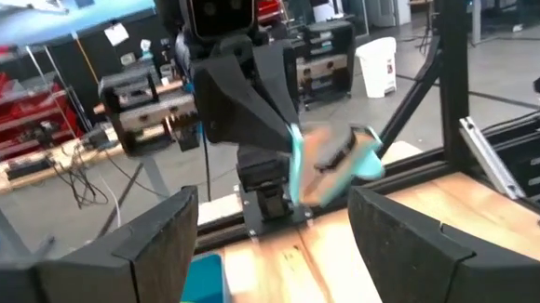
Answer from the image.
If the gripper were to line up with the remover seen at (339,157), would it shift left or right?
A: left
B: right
B: right
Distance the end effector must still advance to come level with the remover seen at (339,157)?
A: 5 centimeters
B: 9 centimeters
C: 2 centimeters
A: 5 centimeters
